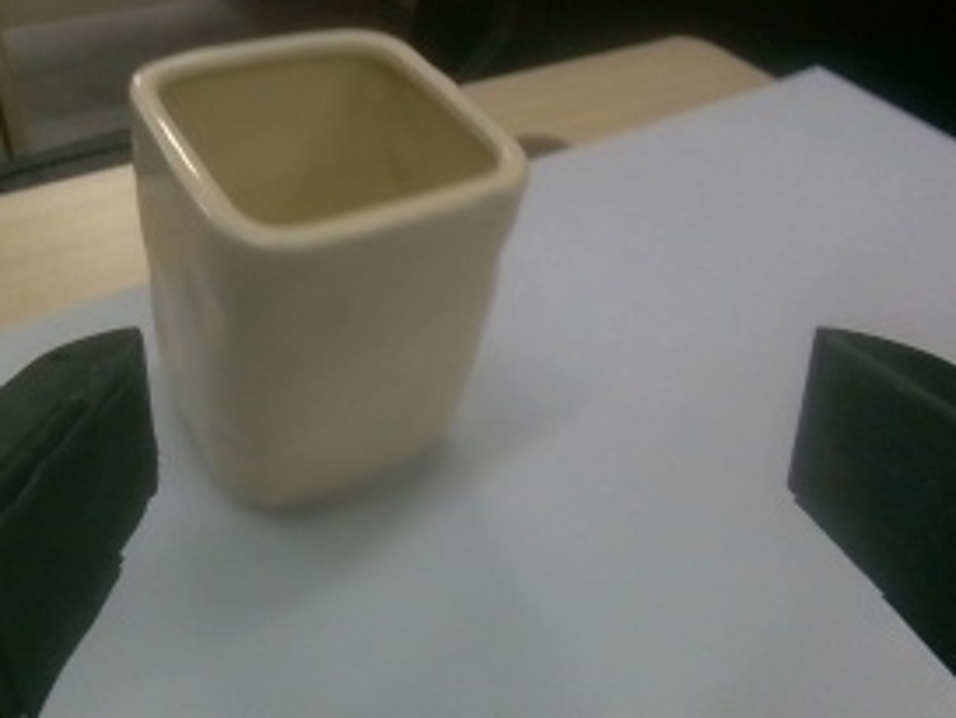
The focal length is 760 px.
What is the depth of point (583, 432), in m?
0.268
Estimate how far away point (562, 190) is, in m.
0.374
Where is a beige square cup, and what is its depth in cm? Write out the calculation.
Location: (330, 180)
Edge pixels: (313, 37), (368, 475)
Apparent span = sqrt((368 - 313)^2 + (475 - 37)^2) = 441 px
Actual span ≈ 12.9 cm
Depth = focal length * actual span / apparent span = 760 * 12.9 / 441 = 22.2 cm
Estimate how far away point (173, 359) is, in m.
0.228
